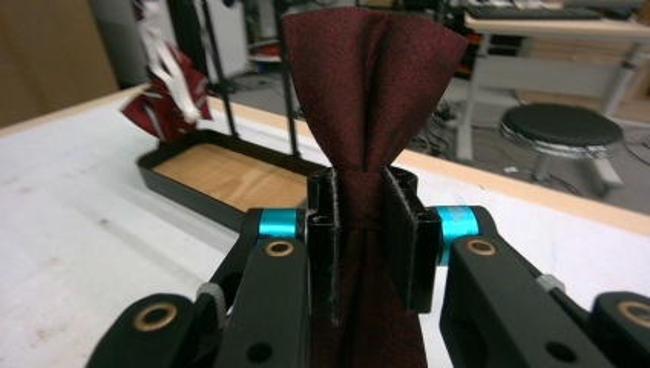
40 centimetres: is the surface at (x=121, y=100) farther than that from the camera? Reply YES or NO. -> YES.
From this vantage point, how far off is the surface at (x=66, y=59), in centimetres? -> ~165.2 centimetres.
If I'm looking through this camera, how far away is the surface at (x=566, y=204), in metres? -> ~0.356 metres.
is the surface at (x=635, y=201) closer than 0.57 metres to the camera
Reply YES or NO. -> NO.
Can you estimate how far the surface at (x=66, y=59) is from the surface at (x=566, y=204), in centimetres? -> ~212.3 centimetres.
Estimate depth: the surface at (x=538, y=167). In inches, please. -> ~43.4 inches.
